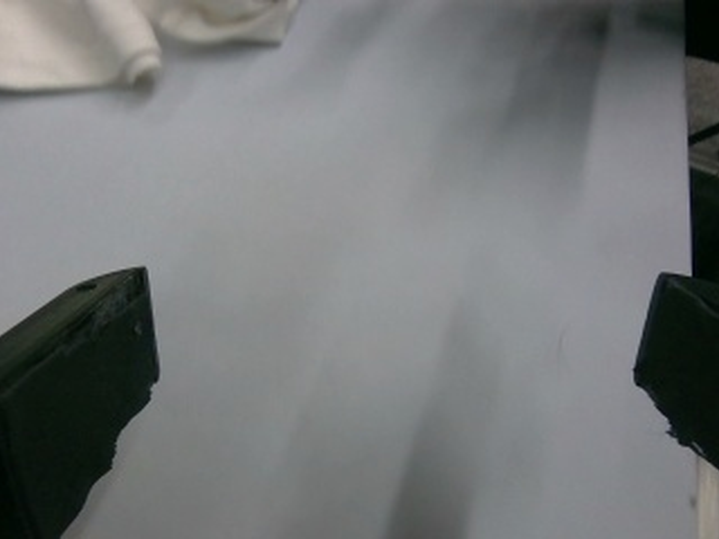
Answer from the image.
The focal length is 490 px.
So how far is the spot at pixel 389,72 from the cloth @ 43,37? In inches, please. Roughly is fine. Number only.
6
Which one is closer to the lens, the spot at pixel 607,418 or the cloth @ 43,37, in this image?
spot at pixel 607,418
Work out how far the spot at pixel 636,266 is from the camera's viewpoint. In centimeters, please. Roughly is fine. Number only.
19
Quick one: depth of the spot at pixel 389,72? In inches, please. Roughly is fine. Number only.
9
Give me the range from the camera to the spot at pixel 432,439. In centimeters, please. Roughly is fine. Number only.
14
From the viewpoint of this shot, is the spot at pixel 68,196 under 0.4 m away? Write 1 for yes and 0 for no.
1
